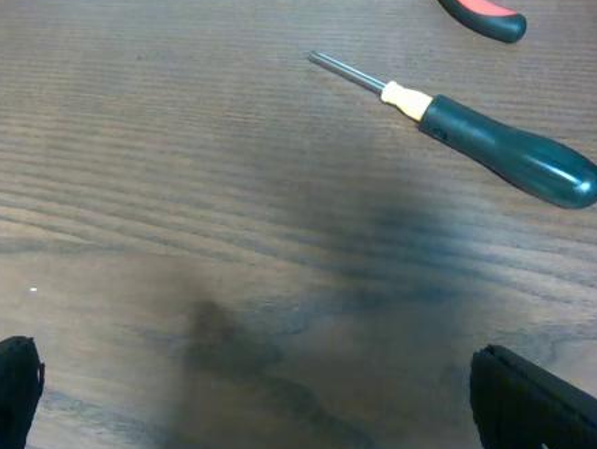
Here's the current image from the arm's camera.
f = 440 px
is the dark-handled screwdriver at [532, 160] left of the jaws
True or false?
False.
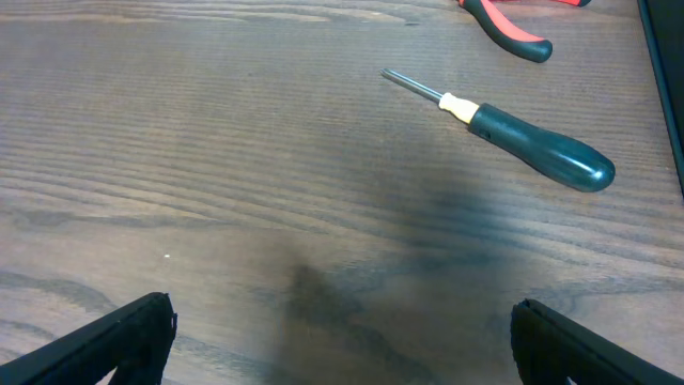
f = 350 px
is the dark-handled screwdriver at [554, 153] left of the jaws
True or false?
False.
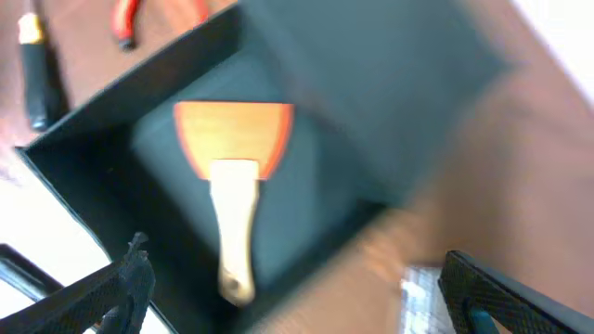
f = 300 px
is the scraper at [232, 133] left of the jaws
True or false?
True.
